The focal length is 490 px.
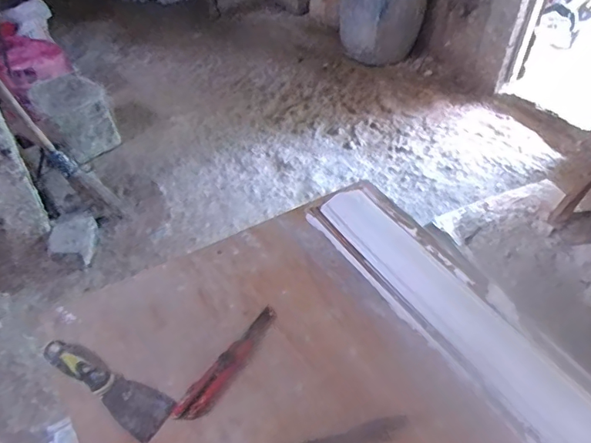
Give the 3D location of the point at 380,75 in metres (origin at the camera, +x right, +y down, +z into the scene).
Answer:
(0.478, -0.822, 2.760)

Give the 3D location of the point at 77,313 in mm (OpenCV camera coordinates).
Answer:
(-318, 134, 725)

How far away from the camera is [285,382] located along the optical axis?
649 mm

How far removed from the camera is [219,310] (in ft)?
2.39

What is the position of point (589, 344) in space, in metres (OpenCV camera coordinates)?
(0.988, 0.414, 1.631)

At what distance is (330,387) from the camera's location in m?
0.65

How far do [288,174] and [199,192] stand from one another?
40.7cm

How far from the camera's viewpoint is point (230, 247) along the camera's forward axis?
0.81 metres

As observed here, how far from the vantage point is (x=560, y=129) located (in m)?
2.43

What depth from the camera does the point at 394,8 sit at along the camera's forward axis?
2548 mm

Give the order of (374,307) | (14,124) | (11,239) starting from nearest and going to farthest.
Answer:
(374,307), (11,239), (14,124)

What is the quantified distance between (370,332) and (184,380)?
263 millimetres

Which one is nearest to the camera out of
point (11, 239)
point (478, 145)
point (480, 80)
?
point (11, 239)

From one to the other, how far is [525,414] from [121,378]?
50.7 cm

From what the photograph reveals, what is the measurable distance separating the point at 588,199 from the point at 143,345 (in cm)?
214.4

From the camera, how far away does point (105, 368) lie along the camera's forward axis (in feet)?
2.11

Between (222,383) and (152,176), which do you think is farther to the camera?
(152,176)

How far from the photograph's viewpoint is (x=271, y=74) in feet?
8.95

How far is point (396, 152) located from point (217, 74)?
1112 millimetres

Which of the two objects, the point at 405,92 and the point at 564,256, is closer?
the point at 564,256

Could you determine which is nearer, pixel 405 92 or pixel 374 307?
pixel 374 307

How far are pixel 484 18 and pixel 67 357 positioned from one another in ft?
8.37

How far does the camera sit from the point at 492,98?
2660 mm
